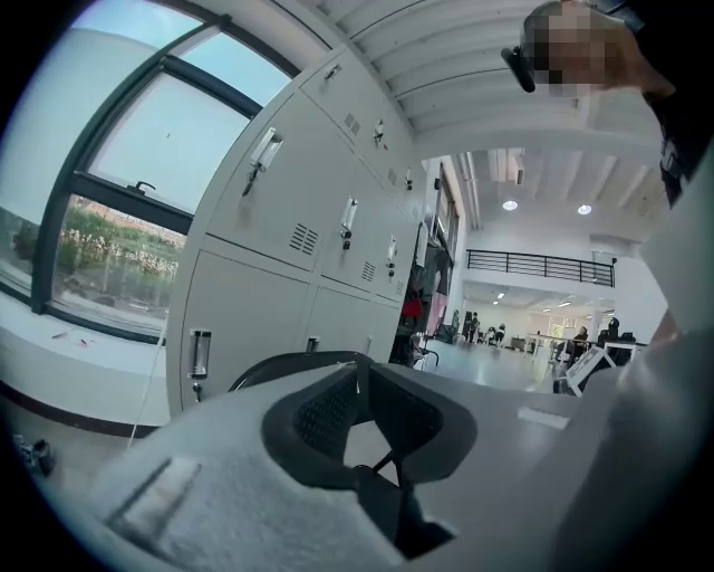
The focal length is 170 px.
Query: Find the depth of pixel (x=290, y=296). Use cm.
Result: I'd say 38.6cm.
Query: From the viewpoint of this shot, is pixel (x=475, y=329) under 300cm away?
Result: no
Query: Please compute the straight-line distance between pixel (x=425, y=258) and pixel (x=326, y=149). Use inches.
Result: roughly 57.1in
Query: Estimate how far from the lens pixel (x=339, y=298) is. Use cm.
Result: 51.7cm or so.
